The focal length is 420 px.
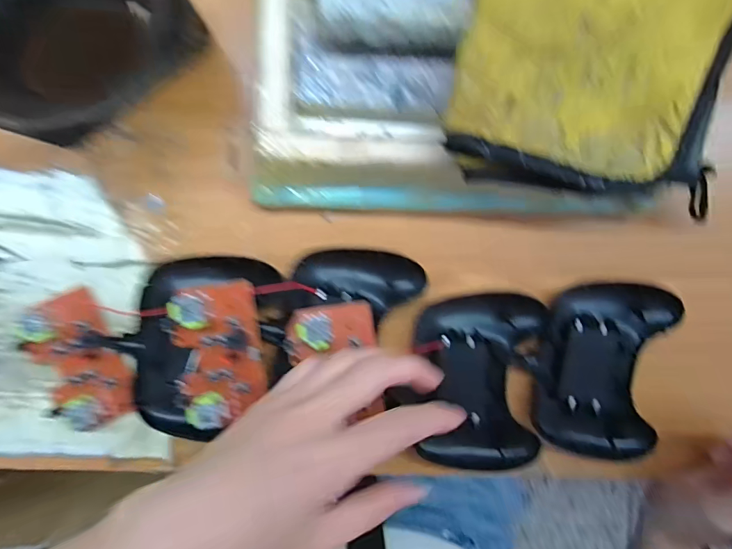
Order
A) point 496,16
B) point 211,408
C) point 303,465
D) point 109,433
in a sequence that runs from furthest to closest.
1. point 109,433
2. point 211,408
3. point 496,16
4. point 303,465

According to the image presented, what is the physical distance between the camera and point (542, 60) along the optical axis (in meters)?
0.221

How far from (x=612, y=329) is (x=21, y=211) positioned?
40.7 centimetres

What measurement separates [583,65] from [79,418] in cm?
37.3

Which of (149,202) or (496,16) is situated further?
(149,202)

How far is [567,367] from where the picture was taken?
0.964ft

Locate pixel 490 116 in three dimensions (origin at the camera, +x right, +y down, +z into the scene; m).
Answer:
(0.065, -0.083, 0.220)

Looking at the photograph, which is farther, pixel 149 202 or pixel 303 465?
pixel 149 202

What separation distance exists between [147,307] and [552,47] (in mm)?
280

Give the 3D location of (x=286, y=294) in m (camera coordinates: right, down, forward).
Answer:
(-0.052, 0.013, 0.274)

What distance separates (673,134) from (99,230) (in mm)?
356

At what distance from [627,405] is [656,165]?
16.6 centimetres

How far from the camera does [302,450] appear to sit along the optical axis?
0.567ft

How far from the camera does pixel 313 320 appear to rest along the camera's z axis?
26.8 cm

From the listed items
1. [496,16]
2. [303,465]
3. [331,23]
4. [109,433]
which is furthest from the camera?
[109,433]

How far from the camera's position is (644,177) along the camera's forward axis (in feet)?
0.770

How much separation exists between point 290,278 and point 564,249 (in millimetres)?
193

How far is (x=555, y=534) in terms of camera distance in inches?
45.21

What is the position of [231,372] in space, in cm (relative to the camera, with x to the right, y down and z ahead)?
(-8.6, 6.2, 26.3)

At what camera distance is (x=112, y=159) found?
0.896 feet

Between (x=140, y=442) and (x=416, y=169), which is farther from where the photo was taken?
(x=140, y=442)

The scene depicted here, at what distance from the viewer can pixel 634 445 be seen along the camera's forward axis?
29.6 centimetres

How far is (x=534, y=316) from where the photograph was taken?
0.937ft
